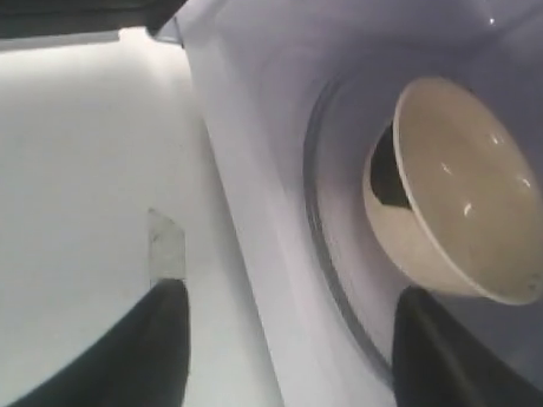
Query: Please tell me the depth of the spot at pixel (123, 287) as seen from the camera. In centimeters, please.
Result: Roughly 27.3 cm.
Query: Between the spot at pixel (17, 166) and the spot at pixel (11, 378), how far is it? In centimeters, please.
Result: Around 9.2 cm, point to point.
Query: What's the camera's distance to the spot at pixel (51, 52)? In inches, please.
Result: Around 12.0 in.
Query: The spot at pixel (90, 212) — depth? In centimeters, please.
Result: The spot at pixel (90, 212) sits about 28.0 cm away.
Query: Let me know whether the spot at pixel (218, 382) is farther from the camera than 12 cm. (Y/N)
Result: Y
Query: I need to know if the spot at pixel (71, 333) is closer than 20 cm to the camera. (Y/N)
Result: N
